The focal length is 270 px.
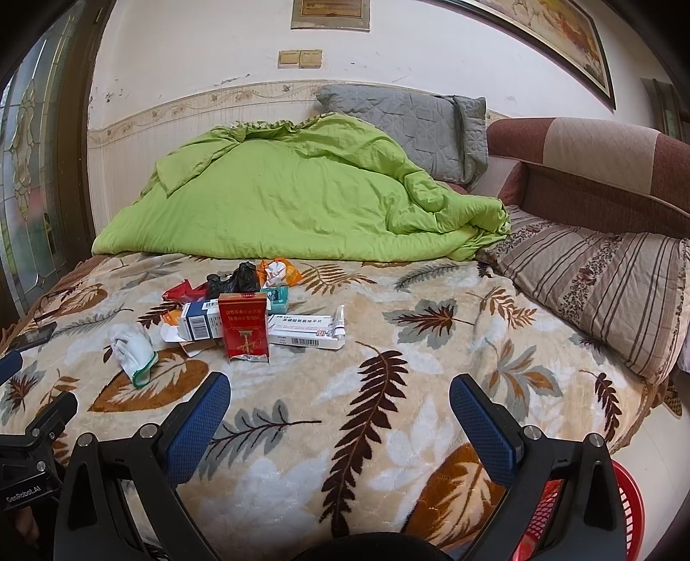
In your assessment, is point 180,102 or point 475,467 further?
point 180,102

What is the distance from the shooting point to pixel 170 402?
22.9 cm

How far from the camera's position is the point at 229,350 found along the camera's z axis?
0.294 meters

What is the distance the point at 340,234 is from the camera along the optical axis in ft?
2.084

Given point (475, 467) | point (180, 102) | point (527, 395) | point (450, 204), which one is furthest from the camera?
point (180, 102)

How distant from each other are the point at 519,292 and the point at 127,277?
2.998ft

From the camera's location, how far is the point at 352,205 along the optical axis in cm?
70.2

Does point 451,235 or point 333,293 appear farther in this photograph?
point 451,235

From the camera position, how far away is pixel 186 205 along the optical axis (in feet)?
1.996

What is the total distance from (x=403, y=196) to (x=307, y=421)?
0.668 m

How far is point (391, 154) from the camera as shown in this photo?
711 millimetres

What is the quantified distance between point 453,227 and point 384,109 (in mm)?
503

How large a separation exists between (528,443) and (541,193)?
968mm

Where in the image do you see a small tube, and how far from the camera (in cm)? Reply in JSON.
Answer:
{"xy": [340, 322], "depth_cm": 33.5}

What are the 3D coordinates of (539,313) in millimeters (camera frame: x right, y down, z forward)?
(404, 30, 427)

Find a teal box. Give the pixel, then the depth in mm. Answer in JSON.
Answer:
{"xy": [276, 299], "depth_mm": 415}

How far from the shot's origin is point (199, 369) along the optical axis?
0.932 feet

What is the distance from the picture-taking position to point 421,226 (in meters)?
0.660

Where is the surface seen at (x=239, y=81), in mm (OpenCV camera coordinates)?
(-399, -859, 729)
